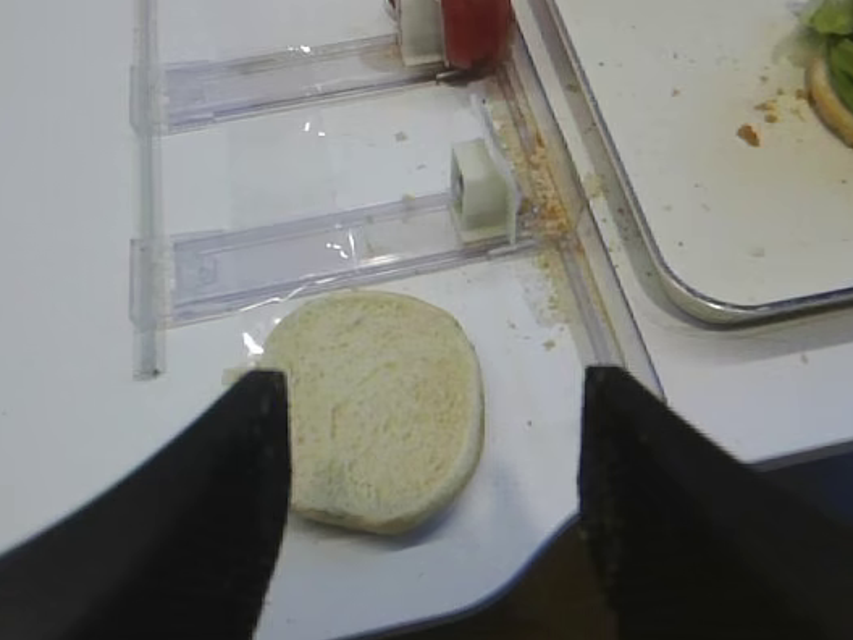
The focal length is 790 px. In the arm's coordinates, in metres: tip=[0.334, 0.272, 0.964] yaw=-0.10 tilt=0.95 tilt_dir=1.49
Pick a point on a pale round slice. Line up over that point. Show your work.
Pale round slice: pixel (380, 366)
Spot straight below the gripper: (442, 602)
Gap right in the image ≈ -0.022 m
Gap up in the image ≈ 0.075 m
Image right, in the arm's axes = (cos(yaw), sin(yaw)) = (cos(-0.10), sin(-0.10)) = (0.995, -0.100)
Image up, in the arm's axes = (-sin(yaw), cos(yaw)) = (0.100, 0.995)
Move = gap right × image right + gap up × image up = -0.022 × (0.995, -0.100) + 0.075 × (0.100, 0.995) = (-0.014, 0.077) m
New position = tip + move = (0.334, 0.272) + (-0.014, 0.077) = (0.320, 0.349) m
Length of the move = √((-0.014)² + 0.077²) = 0.078 m
Lined up before the move (within 0.02 m)? 0.078 ≥ 0.02, so no
